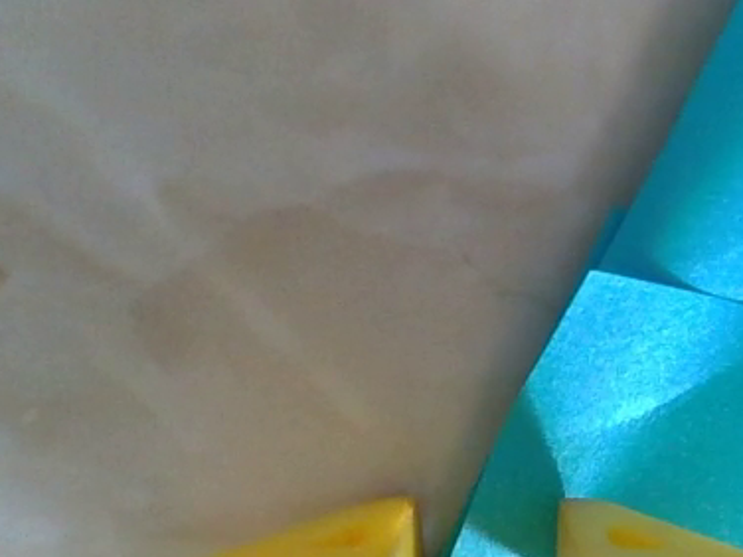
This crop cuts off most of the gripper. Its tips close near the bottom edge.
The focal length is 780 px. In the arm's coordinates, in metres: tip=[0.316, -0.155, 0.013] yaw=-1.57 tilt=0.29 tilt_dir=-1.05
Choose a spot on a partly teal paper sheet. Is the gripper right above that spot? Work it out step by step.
Partly teal paper sheet: pixel (712, 413)
Spot straight below the gripper: (487, 535)
Offset right in the image ≈ 0.027 m
Offset up in the image ≈ 0.014 m
Image right, in the arm's axes = (cos(yaw), sin(yaw)) = (cos(-1.57), sin(-1.57)) = (0.001, -1.000)
Image up, in the arm's axes = (-sin(yaw), cos(yaw)) = (1.000, 0.001)
Move = offset right × image right + offset up × image up = 0.027 × (0.001, -1.000) + 0.014 × (1.000, 0.001) = (0.014, -0.027) m
Target = tip + move = (0.316, -0.155) + (0.014, -0.027) = (0.330, -0.182) m
Distance to move = √(0.014² + (-0.027)²) = 0.030 m
Lined up (within 0.02 m)? 0.030 ≥ 0.02, so no
